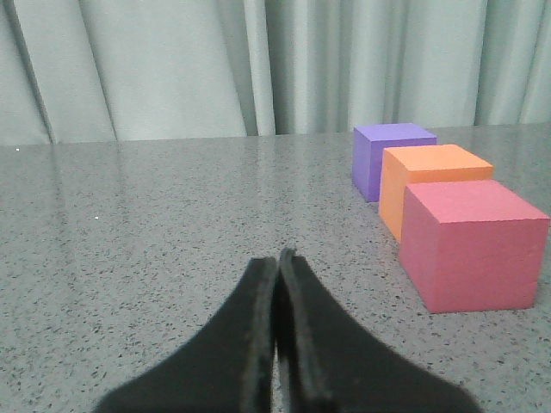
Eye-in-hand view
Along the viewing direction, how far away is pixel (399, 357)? 6.8 cm
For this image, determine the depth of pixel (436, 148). 33.8 cm
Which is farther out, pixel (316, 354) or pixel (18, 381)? pixel (18, 381)
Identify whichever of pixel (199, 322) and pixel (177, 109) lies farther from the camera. pixel (177, 109)
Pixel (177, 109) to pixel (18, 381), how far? 46.5 cm
